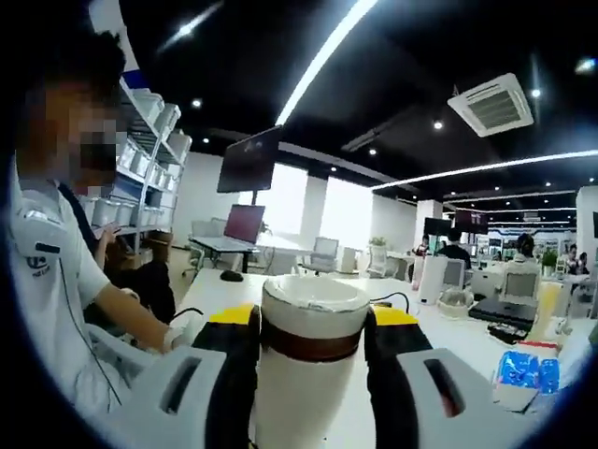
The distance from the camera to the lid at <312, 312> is 0.082 metres.
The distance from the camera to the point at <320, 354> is 0.080 metres.
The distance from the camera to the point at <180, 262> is 3.078 metres.
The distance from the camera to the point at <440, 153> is 3.202 metres.
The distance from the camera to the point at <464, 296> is 0.581 metres.
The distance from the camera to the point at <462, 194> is 4.497 metres.
